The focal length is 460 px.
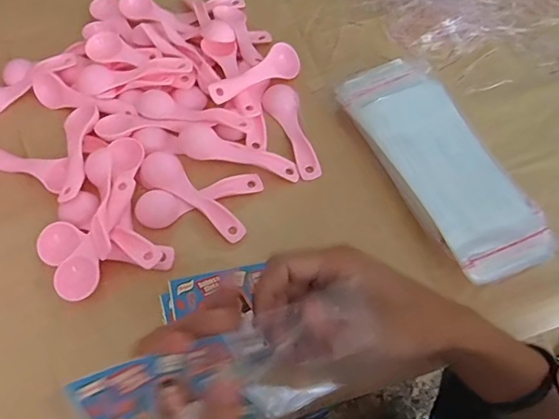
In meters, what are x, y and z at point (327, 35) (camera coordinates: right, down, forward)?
(0.050, -0.188, 0.514)

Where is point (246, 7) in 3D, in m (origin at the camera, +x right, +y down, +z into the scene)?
(-0.038, -0.229, 0.538)

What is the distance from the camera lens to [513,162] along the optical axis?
17.99 inches

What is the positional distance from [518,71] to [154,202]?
0.409 m

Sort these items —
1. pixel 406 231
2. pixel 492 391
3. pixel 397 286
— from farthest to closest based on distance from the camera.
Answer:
pixel 406 231 → pixel 492 391 → pixel 397 286

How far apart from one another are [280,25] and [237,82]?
0.119 m

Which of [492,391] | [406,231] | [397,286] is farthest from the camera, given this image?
[406,231]

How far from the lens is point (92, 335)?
35.4cm

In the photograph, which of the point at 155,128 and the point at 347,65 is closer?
the point at 155,128

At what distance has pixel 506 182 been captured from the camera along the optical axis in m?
0.408

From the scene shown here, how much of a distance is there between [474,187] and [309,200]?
0.143 metres

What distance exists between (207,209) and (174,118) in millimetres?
101

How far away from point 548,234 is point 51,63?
1.586 ft

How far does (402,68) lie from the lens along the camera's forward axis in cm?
47.1

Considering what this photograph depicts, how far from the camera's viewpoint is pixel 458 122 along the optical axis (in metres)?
0.425

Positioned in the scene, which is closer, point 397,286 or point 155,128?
point 397,286

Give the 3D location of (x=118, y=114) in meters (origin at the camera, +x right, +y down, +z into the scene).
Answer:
(-0.154, -0.090, 0.442)

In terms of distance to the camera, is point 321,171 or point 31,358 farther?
point 321,171

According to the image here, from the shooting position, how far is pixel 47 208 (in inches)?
15.97

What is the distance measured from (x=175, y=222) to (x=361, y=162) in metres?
0.179

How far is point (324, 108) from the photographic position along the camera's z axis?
0.466 m

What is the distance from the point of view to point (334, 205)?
43.0cm

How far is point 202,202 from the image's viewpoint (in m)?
0.403
